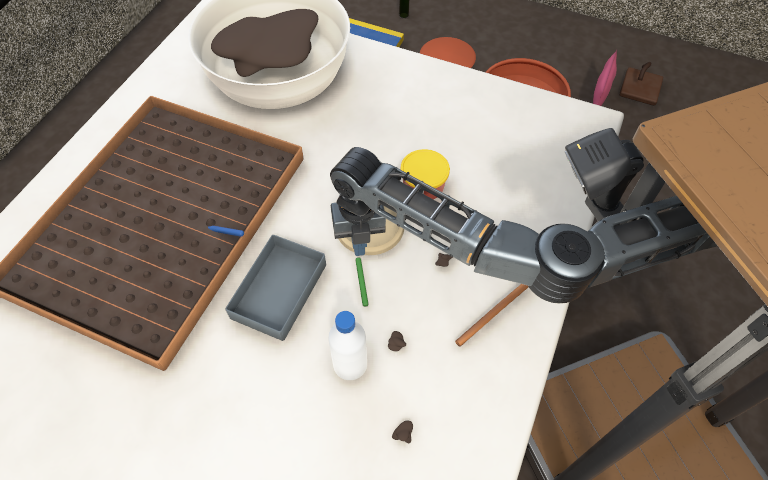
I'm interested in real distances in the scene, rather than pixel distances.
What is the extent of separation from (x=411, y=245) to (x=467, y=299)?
0.178 meters

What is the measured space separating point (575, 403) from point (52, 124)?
2.336m

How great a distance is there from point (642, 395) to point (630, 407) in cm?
5.7

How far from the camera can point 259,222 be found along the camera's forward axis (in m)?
1.372

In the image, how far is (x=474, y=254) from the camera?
92.0cm

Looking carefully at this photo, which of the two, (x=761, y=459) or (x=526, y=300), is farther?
(x=761, y=459)

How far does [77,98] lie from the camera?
8.687 feet

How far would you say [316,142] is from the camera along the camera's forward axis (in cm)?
152.3

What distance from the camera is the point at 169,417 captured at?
1.149 meters

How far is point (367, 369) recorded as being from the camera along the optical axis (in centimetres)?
120.2

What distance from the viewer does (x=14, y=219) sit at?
139.3 centimetres

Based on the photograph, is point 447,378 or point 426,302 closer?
point 447,378

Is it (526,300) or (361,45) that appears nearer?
(526,300)

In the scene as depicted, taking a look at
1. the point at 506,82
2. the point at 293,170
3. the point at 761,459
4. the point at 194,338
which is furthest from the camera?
the point at 761,459

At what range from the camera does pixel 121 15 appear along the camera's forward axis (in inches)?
109.46

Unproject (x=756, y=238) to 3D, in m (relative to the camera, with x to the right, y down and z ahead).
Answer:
(0.456, -0.002, 0.738)

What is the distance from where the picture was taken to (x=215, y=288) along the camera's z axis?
1.278m

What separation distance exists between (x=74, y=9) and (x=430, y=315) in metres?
2.186

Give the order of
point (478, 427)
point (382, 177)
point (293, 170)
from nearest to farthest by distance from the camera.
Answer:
point (382, 177)
point (478, 427)
point (293, 170)

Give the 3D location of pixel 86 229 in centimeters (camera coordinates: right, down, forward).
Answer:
(-66.4, -2.3, 134.7)

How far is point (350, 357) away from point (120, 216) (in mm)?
658

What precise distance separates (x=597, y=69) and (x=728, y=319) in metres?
1.269

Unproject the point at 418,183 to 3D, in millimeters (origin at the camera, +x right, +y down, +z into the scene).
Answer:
(55, -91, 969)
